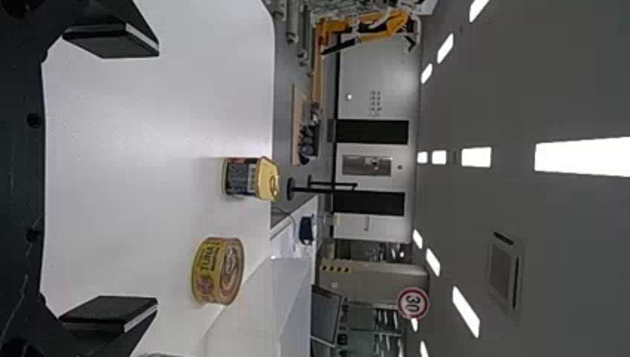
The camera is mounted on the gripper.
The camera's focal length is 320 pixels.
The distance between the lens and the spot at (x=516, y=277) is 356cm.
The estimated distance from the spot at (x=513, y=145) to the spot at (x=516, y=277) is 153cm.
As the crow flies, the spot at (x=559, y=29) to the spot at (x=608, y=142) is 141cm.
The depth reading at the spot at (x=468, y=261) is 514cm.
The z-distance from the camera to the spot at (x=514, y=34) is 401cm.
